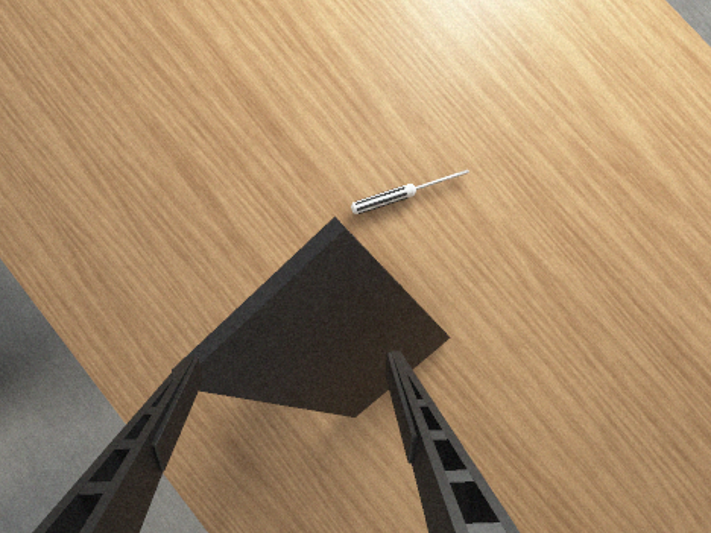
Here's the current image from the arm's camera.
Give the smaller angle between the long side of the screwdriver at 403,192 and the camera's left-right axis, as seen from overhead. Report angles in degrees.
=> 17°
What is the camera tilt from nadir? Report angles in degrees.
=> 5°
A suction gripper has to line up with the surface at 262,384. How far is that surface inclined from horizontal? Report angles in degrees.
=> 50°
